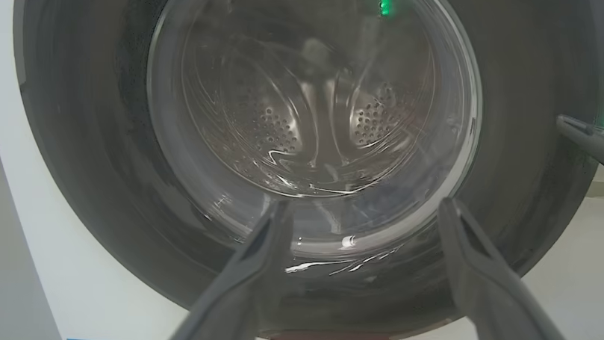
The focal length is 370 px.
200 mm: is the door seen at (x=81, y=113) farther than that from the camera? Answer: Yes
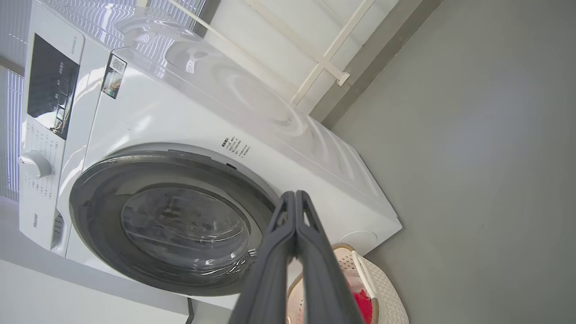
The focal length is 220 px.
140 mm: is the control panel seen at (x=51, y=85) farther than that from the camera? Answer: Yes
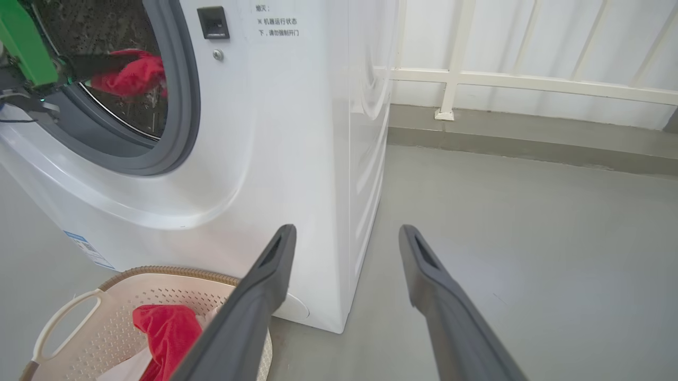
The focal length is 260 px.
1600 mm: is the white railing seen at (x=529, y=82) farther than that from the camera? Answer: No
